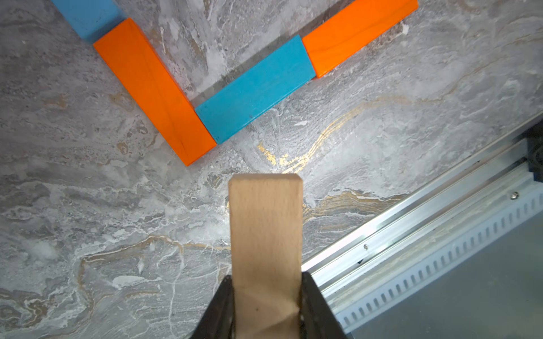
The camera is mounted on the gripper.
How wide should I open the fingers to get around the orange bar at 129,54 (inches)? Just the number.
1.1

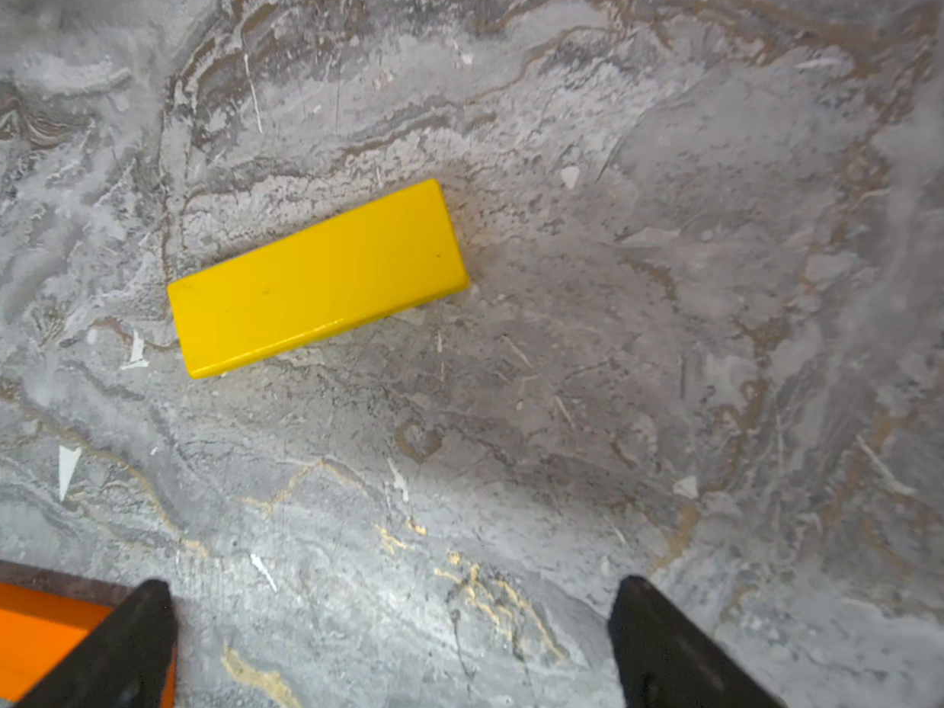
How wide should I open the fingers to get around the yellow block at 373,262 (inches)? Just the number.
1.2

